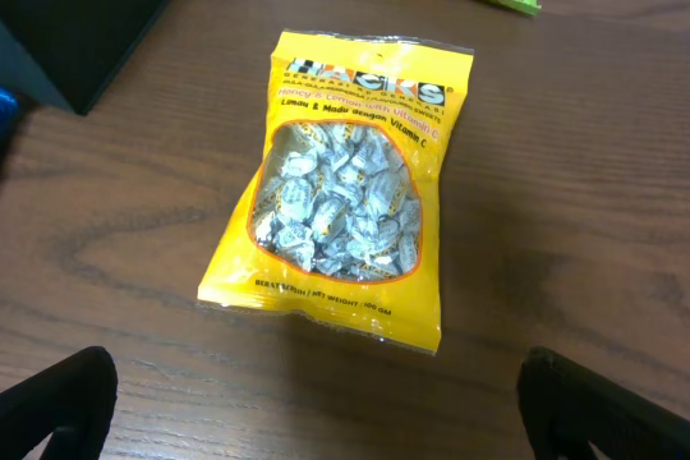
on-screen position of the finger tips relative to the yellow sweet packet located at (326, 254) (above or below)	Below
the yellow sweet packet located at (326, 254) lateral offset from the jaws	Right: 0.4 centimetres
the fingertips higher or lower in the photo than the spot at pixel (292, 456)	Higher
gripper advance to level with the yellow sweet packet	9.2 centimetres
